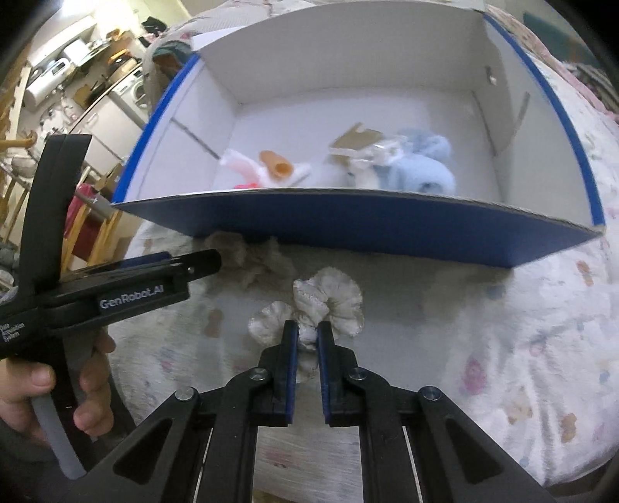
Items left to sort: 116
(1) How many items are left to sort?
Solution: There are 116 items left to sort.
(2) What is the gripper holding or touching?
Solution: A cream, ruffled piece of fabric
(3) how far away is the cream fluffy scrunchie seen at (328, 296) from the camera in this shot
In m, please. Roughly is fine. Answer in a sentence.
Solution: From the lens, the cream fluffy scrunchie seen at (328, 296) is about 0.13 m away.
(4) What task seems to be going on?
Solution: Putting small soft items into a box
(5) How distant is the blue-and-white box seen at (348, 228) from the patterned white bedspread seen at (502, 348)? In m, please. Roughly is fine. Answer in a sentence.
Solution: A straight line from the patterned white bedspread seen at (502, 348) to the blue-and-white box seen at (348, 228) would be 0.15 m long.
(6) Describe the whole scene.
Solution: A gripper with two dark jaws is at a cream ruffled fabric item on a pale patterned cloth. Behind it is an open box, blue outside and white inside, holding a few small items, including something light blue and fluffy. A hand holds a black and grey device at the left, with a cluttered room in the background.
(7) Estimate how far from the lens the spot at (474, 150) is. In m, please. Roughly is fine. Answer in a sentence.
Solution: The spot at (474, 150) appears at a camera distance of 0.17 m.
